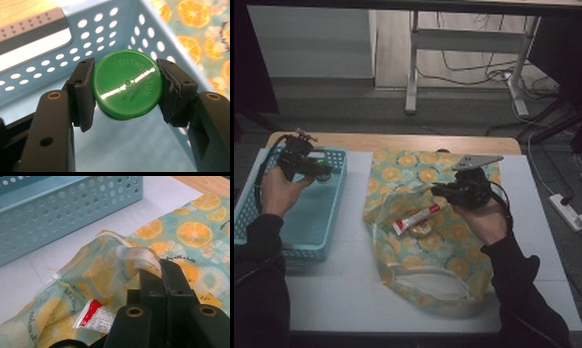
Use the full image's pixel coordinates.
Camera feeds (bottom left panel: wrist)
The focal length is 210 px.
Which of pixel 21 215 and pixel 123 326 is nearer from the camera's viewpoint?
pixel 123 326

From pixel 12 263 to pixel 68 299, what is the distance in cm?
13.5

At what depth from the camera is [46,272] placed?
30.2cm

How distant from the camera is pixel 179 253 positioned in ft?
0.920

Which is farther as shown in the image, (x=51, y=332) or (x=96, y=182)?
(x=96, y=182)

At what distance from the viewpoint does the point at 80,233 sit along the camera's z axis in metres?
0.342

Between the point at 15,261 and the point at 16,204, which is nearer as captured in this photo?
the point at 16,204

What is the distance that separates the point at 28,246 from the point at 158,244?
0.185m

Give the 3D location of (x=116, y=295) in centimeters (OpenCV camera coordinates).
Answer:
(0.1, 3.0, 18.7)

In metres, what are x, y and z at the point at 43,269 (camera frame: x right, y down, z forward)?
(-0.098, 0.010, 0.307)

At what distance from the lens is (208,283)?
24.2 cm

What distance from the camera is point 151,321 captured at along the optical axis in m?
0.069

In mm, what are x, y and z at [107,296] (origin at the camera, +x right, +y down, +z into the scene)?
(-7, 33, 201)

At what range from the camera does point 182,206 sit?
12.97 inches

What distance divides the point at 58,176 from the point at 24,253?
220mm

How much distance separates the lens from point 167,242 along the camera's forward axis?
293mm

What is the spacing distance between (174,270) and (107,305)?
115 millimetres

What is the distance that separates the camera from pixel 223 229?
292 mm

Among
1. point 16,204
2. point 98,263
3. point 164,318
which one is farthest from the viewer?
point 16,204

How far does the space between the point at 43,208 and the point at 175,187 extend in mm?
237

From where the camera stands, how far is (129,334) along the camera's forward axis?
0.062 metres

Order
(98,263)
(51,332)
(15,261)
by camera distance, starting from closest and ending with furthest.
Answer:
1. (98,263)
2. (51,332)
3. (15,261)

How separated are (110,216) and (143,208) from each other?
0.056 meters
